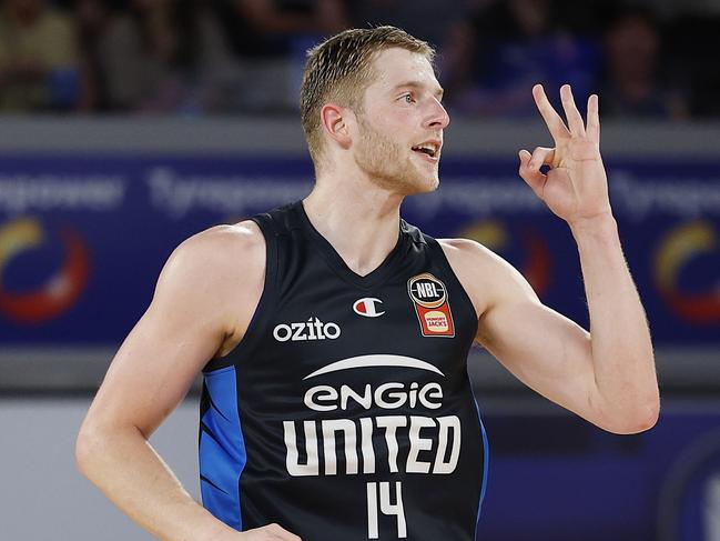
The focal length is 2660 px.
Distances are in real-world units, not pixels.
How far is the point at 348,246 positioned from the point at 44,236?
6.49 meters

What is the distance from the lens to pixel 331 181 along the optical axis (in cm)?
741

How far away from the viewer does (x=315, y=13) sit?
16.2 meters

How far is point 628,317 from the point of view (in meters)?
6.83

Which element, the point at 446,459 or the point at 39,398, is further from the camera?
the point at 39,398

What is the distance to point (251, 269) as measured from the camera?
6.93 m

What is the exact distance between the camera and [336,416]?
22.3ft

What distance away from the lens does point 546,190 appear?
23.4 ft

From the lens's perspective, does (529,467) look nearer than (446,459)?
No

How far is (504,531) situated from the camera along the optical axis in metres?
13.3

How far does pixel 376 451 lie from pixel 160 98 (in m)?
8.70

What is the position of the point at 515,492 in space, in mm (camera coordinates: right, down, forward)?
(777, 1111, 13336)

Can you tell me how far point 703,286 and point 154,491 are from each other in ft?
28.1

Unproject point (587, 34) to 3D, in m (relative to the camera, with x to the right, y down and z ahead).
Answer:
(1.42, -1.47, 16.64)

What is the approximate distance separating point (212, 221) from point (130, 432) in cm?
734

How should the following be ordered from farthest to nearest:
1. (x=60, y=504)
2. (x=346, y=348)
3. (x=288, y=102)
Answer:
(x=288, y=102) → (x=60, y=504) → (x=346, y=348)

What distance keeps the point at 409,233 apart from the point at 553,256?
6.83m

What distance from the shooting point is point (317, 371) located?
270 inches

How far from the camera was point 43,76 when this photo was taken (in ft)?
49.2

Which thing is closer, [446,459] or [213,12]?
[446,459]

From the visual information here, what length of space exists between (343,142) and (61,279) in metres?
6.45

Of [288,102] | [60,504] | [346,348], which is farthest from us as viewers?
[288,102]

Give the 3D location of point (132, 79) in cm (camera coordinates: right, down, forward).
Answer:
(-131, -110, 1534)
